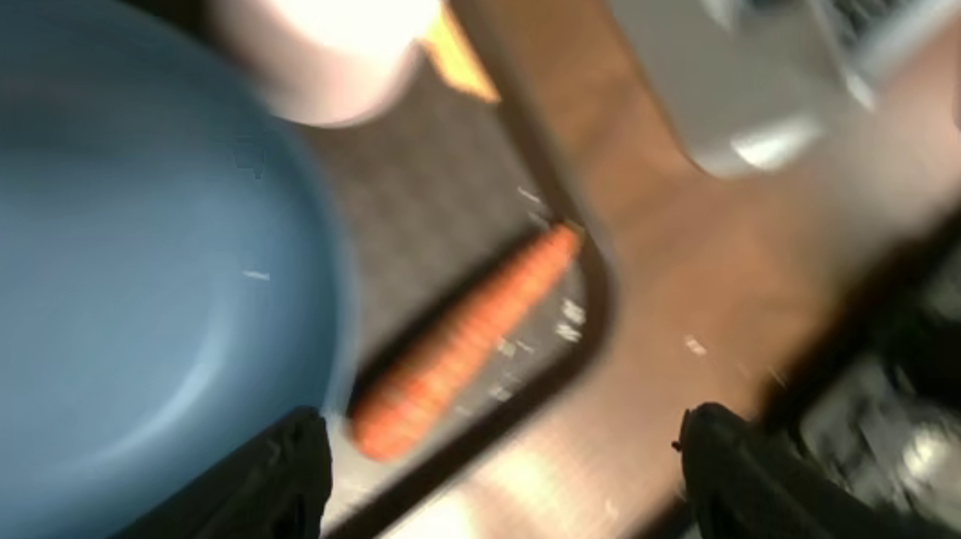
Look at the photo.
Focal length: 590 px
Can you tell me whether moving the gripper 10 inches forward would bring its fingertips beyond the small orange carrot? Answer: yes
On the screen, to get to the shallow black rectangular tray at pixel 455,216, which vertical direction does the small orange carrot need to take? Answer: up
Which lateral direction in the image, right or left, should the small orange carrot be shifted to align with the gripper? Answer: right
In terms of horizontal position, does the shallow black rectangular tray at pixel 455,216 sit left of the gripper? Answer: yes
